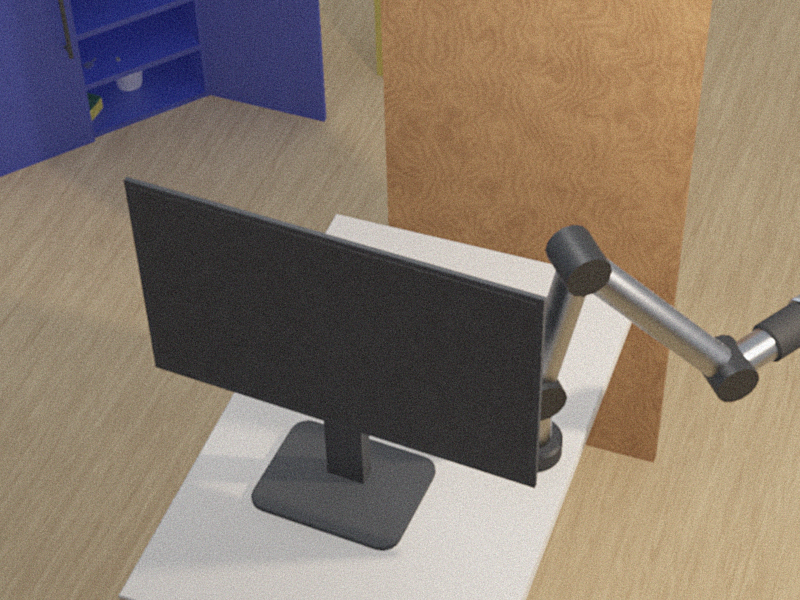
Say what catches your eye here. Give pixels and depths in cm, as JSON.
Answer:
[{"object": "monitor", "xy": [342, 357], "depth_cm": 232.0}]

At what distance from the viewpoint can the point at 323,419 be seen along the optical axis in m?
2.426

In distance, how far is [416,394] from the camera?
7.575 ft

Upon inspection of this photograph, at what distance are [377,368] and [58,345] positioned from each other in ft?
5.024

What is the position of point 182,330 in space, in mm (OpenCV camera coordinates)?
(-288, 40, 2421)

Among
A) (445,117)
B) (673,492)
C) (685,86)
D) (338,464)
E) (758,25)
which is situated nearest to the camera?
(338,464)

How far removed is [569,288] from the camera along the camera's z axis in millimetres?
2290

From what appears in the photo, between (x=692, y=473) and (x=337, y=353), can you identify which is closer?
(x=337, y=353)

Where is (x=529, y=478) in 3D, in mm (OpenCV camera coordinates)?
(165, 228, 2331)

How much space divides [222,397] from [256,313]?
1271 millimetres

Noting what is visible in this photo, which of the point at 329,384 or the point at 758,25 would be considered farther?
the point at 758,25

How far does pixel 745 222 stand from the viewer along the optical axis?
390.0cm

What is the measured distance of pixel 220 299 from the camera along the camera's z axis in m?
2.342

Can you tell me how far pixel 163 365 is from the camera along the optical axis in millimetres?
2493

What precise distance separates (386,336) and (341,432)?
240mm

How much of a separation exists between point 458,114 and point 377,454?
2.338 feet

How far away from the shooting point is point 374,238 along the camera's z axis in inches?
112.82

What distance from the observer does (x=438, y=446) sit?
2.363 m
